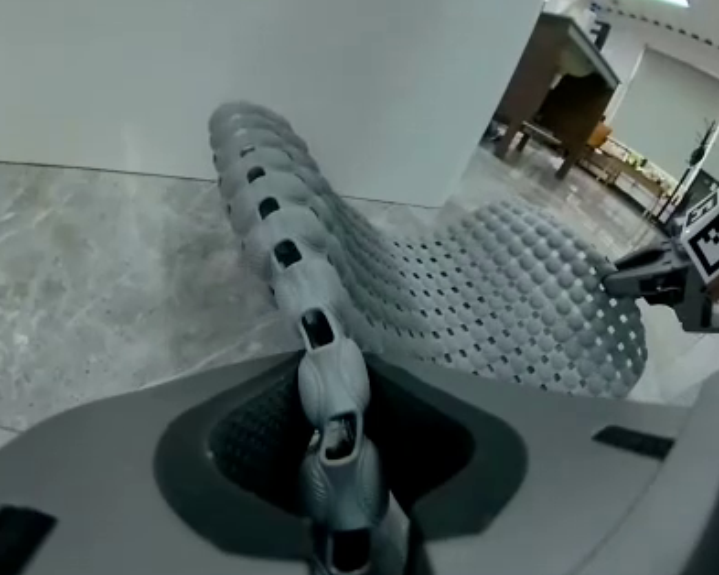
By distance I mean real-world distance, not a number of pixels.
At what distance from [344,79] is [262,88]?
11.3 cm

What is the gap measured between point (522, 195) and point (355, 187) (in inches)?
28.58

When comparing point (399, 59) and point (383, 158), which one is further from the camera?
point (383, 158)

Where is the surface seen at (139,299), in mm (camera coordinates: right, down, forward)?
(-203, 21, 220)

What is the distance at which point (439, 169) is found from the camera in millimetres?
478

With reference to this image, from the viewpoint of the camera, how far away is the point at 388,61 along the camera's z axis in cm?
29.6

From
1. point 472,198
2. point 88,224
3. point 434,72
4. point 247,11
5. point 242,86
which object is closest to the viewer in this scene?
point 247,11

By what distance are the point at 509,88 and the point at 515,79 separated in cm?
5.4

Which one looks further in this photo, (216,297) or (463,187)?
(463,187)

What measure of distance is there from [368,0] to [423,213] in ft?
1.184

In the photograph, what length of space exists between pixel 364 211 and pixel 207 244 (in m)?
0.250

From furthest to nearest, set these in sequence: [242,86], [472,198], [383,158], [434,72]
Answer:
[472,198] → [383,158] → [434,72] → [242,86]

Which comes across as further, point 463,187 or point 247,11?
point 463,187

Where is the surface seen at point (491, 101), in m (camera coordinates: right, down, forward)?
(0.240, -0.310, 0.393)

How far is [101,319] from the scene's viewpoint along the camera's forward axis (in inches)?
7.62

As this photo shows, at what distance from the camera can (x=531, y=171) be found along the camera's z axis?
52.63 inches

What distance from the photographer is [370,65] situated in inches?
11.60

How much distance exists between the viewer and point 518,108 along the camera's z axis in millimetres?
1045

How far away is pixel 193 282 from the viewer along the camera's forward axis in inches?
10.04

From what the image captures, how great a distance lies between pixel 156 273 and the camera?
0.242 metres

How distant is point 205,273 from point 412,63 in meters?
0.387

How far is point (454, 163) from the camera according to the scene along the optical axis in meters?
0.478

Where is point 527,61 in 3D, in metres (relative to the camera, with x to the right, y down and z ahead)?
(0.836, -1.002, 0.930)
